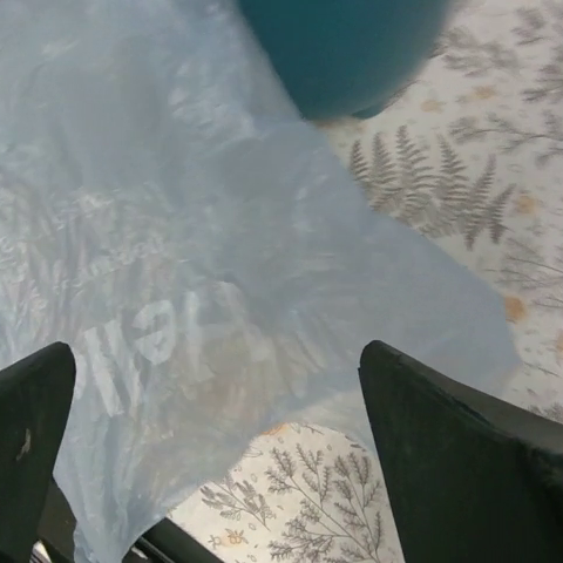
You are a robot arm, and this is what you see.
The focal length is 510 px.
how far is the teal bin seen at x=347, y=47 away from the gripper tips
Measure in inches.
It measures 9 inches.

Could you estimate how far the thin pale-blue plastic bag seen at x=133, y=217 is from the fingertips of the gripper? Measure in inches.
That's about 6 inches.

